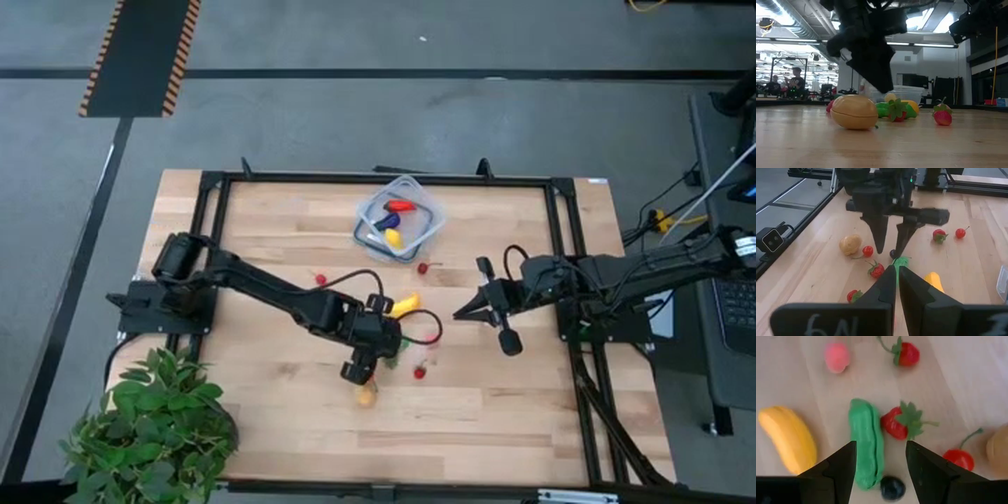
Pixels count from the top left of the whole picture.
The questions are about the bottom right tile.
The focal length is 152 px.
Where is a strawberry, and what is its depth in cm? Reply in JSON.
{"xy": [897, 423], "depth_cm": 13.2}
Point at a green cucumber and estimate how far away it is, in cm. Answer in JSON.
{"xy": [867, 441], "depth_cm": 13.7}
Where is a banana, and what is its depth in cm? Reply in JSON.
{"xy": [788, 437], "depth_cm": 14.8}
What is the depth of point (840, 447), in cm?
16.8
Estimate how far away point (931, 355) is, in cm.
15.7
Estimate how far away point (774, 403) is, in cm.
18.8
